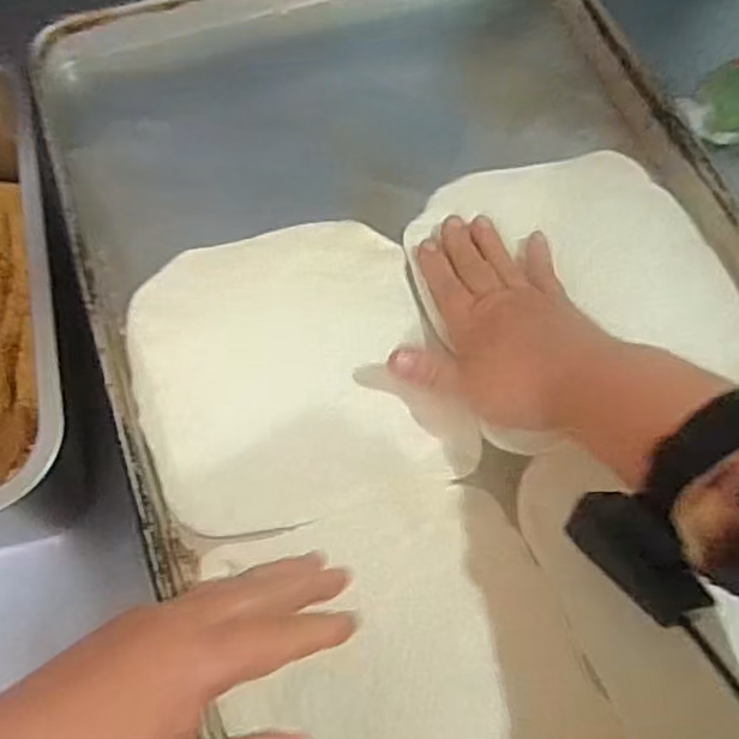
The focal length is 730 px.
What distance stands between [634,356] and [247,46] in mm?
367

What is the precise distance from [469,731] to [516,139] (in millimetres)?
389

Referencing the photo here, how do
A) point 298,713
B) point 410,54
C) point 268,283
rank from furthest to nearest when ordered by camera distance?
1. point 410,54
2. point 268,283
3. point 298,713

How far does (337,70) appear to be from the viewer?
0.554 metres

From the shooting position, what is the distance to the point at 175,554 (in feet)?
1.264

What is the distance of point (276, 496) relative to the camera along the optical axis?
0.407 m

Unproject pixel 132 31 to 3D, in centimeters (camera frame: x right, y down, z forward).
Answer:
(-17.3, -24.4, 53.6)

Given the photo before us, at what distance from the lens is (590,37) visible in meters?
0.569

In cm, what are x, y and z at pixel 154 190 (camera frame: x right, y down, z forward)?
(-14.8, -12.1, 49.7)

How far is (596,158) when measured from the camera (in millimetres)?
529

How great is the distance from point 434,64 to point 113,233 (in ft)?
0.886

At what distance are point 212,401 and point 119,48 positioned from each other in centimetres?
28.3

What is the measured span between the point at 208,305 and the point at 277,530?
0.149m

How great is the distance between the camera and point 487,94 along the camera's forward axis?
0.558 meters

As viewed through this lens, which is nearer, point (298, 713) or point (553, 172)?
point (298, 713)

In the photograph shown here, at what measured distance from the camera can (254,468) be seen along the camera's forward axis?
0.412 meters

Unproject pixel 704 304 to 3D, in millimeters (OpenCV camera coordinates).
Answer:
(205, -39, 477)

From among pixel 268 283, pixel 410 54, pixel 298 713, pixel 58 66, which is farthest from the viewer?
pixel 410 54

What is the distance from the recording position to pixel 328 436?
1.390 ft

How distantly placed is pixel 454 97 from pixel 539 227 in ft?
0.433

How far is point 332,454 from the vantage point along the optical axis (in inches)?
16.48

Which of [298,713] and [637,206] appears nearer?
[298,713]
